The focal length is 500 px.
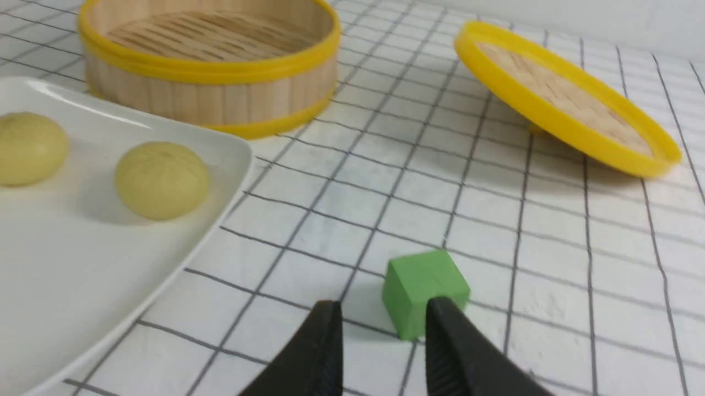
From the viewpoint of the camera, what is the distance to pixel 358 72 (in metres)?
0.534

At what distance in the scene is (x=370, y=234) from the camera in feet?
1.103

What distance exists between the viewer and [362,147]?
1.375 ft

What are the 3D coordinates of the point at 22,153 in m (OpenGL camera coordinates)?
(-0.211, 0.033, -0.310)

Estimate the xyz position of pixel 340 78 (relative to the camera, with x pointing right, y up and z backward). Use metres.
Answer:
(-0.024, 0.133, -0.518)

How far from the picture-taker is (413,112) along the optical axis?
47.6 cm

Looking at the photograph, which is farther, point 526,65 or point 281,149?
point 526,65

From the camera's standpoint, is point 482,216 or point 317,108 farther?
point 317,108

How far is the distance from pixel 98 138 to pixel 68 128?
0.091 ft

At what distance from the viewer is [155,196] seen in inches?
11.84

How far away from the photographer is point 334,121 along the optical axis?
17.66 inches

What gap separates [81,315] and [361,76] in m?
0.361

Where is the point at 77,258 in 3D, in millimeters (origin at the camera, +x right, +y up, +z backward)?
(-164, -30, -288)

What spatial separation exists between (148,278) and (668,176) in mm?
414

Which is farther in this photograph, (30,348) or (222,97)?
(222,97)

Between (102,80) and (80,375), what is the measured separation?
0.823 ft

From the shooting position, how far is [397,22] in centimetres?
66.4

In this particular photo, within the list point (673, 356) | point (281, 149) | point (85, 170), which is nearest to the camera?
point (673, 356)

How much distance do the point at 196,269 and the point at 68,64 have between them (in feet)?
1.028

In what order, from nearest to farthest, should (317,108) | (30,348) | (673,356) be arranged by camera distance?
(30,348) < (673,356) < (317,108)

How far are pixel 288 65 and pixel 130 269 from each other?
0.638 feet

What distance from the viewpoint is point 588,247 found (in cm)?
34.7

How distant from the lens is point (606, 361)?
0.273m
